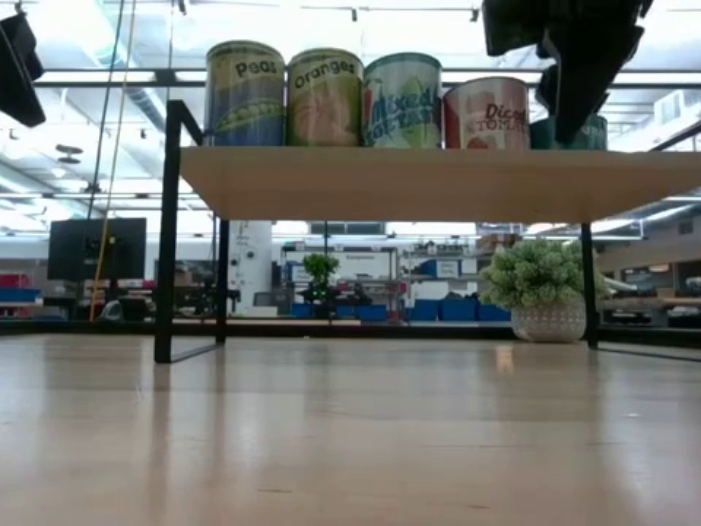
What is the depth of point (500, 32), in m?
0.396
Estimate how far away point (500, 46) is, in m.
0.417
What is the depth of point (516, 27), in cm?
38.9
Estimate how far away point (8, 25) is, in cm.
28.0
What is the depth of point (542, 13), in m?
0.372
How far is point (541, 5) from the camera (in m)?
0.371
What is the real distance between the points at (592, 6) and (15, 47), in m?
0.364
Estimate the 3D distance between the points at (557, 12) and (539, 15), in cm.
1.3
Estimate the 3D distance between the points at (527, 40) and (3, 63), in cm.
39.6
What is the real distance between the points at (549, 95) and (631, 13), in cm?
12.0
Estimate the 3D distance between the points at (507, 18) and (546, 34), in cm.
5.9
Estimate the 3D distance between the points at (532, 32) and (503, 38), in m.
0.023
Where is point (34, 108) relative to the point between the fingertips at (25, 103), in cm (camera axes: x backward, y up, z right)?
-1.5, 0.2, -0.4
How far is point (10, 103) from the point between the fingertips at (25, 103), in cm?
2.0
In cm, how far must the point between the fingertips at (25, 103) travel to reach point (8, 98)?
2.3
